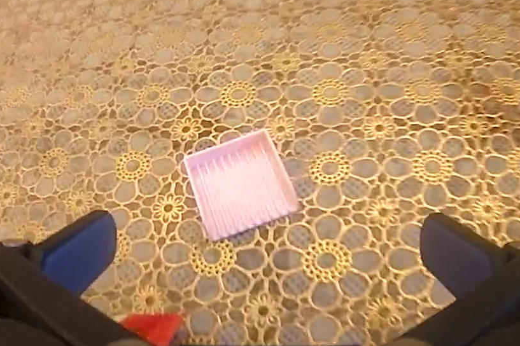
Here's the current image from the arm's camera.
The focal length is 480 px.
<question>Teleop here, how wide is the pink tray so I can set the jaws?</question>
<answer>1.7 inches</answer>
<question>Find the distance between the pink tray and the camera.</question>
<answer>8.4 inches</answer>
